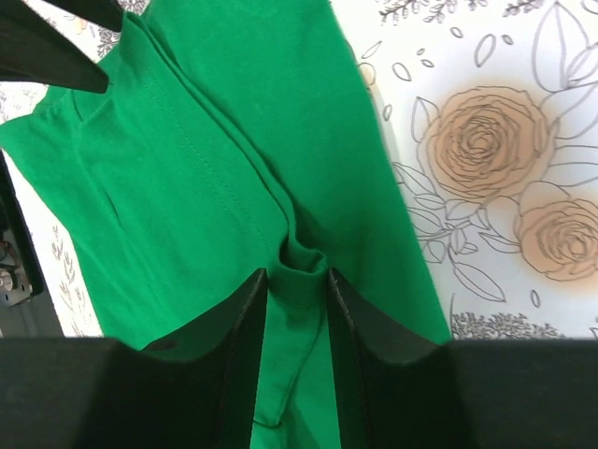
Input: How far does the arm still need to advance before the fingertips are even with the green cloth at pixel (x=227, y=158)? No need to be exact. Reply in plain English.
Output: The fingertips would draw even with the green cloth at pixel (x=227, y=158) after a forward move of 5 cm.
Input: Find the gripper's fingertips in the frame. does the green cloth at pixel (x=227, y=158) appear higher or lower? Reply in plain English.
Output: The green cloth at pixel (x=227, y=158) is higher in the frame.
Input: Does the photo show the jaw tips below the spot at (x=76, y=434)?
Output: No.
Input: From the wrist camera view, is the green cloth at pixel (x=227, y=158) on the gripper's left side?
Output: yes
